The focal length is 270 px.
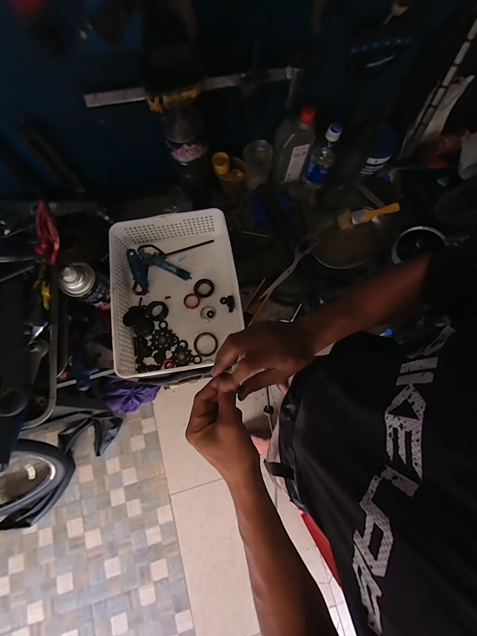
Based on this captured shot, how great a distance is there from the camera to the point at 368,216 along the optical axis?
68.1 cm

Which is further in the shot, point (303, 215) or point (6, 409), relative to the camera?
point (303, 215)

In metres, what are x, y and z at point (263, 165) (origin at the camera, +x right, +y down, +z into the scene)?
(0.063, -0.383, 0.675)

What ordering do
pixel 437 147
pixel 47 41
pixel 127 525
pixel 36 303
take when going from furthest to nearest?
1. pixel 127 525
2. pixel 437 147
3. pixel 36 303
4. pixel 47 41

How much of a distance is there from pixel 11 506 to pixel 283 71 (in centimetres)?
185.3

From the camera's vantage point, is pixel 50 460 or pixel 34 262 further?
pixel 50 460

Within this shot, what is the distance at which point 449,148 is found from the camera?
66.4 centimetres

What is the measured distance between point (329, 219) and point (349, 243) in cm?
9.0

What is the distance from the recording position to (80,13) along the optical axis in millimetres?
360

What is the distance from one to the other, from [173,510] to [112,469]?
13.78 inches

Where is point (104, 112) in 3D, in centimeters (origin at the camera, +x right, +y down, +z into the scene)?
(-24.0, -36.8, 48.4)

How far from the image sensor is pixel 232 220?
684 millimetres

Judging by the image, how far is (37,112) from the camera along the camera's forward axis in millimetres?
461

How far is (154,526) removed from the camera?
48.44 inches

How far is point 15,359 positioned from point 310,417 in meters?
0.513

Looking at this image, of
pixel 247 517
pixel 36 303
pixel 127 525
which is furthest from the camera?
pixel 127 525

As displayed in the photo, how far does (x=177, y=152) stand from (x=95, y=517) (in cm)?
153.7

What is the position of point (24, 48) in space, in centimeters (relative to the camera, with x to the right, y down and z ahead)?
(-30.5, -38.3, 38.4)

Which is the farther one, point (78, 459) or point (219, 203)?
point (78, 459)

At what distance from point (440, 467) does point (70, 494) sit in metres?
1.597

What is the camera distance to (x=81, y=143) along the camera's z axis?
0.532 m

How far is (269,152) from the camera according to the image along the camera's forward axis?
654 millimetres

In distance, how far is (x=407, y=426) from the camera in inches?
9.20
